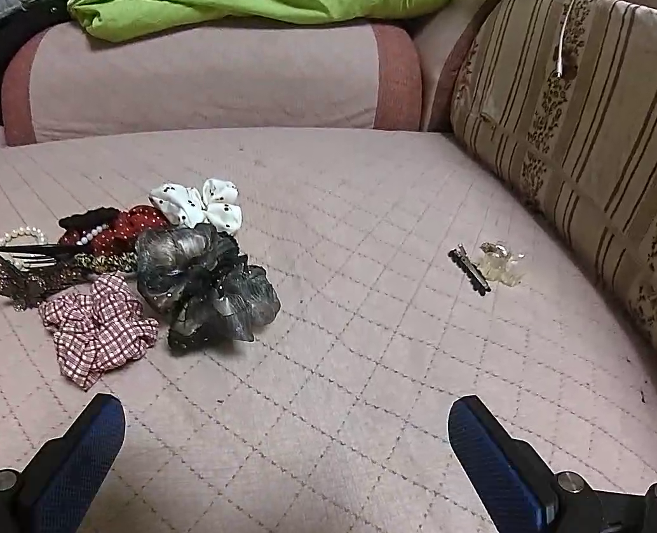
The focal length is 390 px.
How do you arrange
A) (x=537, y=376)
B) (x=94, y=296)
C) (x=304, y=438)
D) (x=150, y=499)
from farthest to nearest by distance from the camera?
1. (x=537, y=376)
2. (x=94, y=296)
3. (x=304, y=438)
4. (x=150, y=499)

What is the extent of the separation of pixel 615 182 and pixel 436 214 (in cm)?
21.7

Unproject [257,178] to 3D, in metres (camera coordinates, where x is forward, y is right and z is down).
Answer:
(0.441, -0.081, -0.103)

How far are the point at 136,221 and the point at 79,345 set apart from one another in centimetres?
13.6

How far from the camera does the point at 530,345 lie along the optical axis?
280 millimetres

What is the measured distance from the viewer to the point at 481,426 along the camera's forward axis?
8.8 cm

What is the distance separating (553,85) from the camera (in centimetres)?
41.7

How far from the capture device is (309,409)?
0.735ft

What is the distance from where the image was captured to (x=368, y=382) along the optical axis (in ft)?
0.803

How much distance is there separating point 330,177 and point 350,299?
205 millimetres

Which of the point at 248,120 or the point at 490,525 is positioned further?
the point at 248,120

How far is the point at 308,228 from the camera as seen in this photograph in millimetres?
375

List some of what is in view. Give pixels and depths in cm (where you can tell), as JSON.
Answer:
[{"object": "striped cushion", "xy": [644, 202]}, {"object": "clip", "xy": [469, 270], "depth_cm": 34.9}]

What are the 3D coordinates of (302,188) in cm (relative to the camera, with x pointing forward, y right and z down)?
(43.4, -2.8, -8.8)

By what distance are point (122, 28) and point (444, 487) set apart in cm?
70.0

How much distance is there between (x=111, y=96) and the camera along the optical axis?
0.530 m

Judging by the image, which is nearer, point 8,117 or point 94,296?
point 94,296

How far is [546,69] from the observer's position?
425 millimetres
